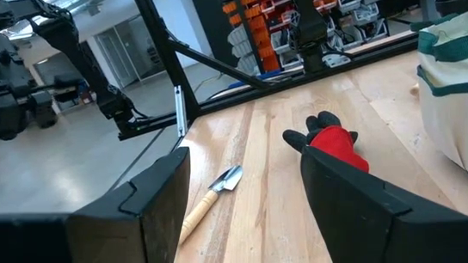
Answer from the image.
To push the red glove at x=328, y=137 closer to the wooden handle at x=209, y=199, which way in the camera image should the gripper shove it, left or right?
left

Sweeping the red glove away from the wooden handle means moving it which way in the image, right or left?
right

Moving the bag at x=453, y=70 away from the photo's centre by pushing: which side is the pusher on, left or right?
left

